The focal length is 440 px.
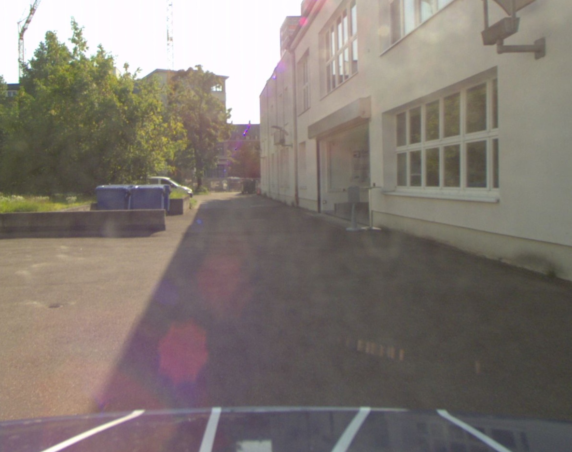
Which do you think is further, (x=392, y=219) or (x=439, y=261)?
(x=392, y=219)

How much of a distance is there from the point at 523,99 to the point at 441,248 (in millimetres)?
3481

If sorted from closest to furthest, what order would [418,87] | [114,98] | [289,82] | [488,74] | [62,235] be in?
1. [488,74]
2. [418,87]
3. [62,235]
4. [114,98]
5. [289,82]

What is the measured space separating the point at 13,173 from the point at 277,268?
654 inches

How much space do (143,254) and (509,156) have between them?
7.01m

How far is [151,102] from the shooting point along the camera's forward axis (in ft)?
64.8

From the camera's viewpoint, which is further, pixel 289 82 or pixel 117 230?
pixel 289 82

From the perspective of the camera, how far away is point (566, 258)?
249 inches

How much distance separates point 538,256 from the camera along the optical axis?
6861 millimetres

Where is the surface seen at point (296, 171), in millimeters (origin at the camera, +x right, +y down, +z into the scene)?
(328, -2922, 23526)

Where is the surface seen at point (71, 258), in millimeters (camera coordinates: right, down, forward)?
(-4568, 704, 8744)

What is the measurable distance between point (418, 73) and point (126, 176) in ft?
52.6

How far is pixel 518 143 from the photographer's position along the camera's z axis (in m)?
6.99

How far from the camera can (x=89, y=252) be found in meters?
9.54

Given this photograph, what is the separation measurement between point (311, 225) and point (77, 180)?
11.2 meters

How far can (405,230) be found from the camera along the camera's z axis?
11049mm

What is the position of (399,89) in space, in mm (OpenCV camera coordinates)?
(2579, -3263, 10752)

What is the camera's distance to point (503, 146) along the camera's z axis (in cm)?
730

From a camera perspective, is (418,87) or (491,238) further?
(418,87)

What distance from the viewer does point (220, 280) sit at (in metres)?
7.09

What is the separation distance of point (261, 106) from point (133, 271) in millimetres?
31614

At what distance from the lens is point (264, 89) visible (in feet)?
115

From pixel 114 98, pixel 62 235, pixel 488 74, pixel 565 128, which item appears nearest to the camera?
pixel 565 128
